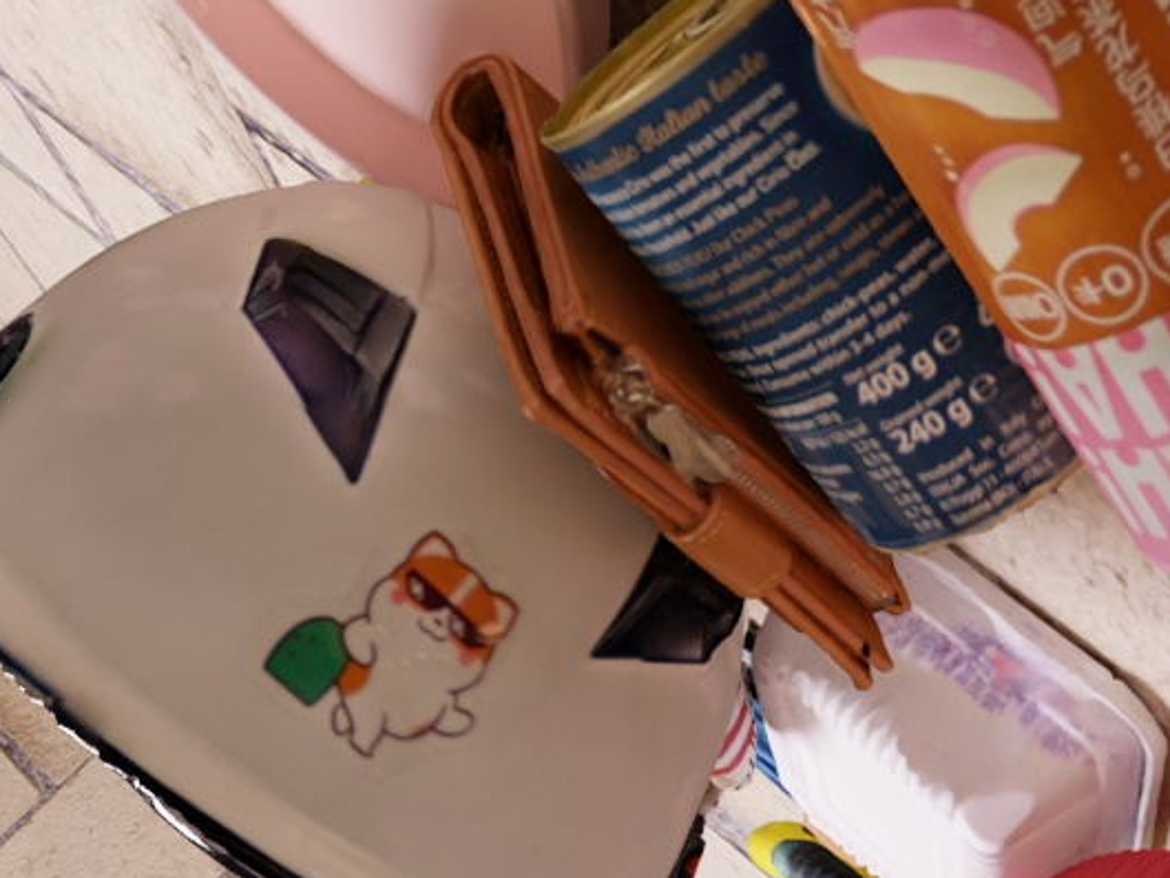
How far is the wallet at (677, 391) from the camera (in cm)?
44.6
